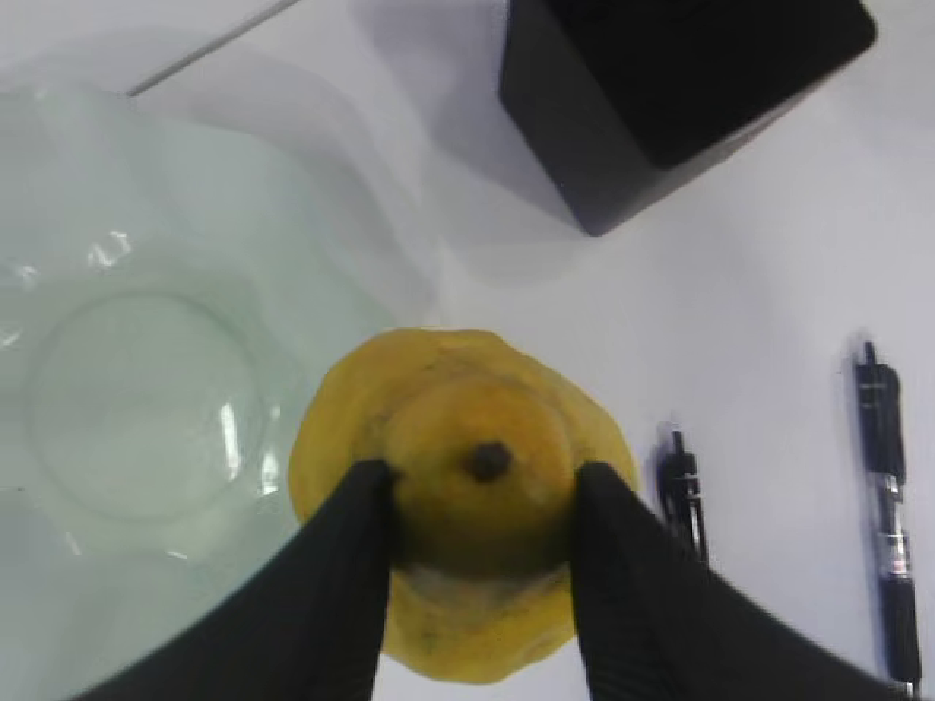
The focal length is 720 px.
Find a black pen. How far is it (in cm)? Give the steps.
Location: (680, 489)
Edge pixels: (661, 500), (700, 495)
Apparent size = sqrt((700 - 661)^2 + (500 - 495)^2) = 39 px
Real size ≈ 1.5 cm
Distance from the camera = focal length * real size / apparent size = 720 * 1.5 / 39 = 27.7 cm
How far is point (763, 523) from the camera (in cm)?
29.1
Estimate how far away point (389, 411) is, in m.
0.123
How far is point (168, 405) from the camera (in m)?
0.288
